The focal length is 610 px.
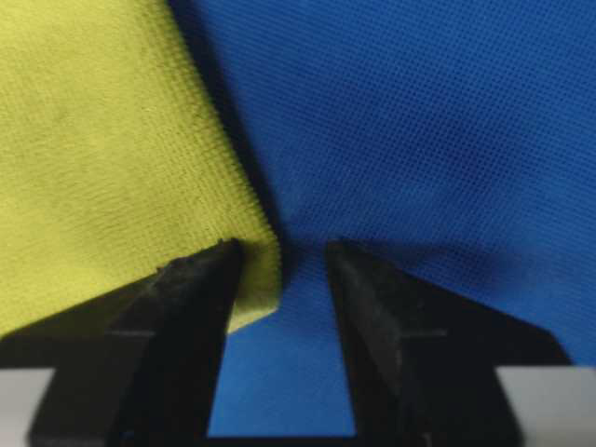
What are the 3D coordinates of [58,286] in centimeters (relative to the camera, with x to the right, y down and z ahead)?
(-6.6, 1.5, 17.0)

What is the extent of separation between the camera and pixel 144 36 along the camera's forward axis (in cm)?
14.3

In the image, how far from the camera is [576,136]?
0.462ft

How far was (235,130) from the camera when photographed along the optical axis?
0.149 meters

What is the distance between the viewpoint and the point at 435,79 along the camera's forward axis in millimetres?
141

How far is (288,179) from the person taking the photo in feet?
0.494

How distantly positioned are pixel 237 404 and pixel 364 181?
0.069m

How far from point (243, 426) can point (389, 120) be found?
0.295 feet

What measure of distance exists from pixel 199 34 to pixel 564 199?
96mm

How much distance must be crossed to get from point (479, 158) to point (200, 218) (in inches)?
2.89

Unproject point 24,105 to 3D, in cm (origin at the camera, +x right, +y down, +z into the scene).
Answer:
(-6.6, -3.1, 14.8)

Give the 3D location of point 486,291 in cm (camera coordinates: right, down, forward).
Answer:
(4.8, 1.5, 15.2)

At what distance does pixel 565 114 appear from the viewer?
140 millimetres

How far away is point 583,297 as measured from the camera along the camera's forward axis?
150 millimetres

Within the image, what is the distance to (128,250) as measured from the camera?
167 mm

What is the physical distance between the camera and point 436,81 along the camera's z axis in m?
0.141

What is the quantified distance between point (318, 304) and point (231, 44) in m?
0.068

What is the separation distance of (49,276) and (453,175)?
0.367 feet
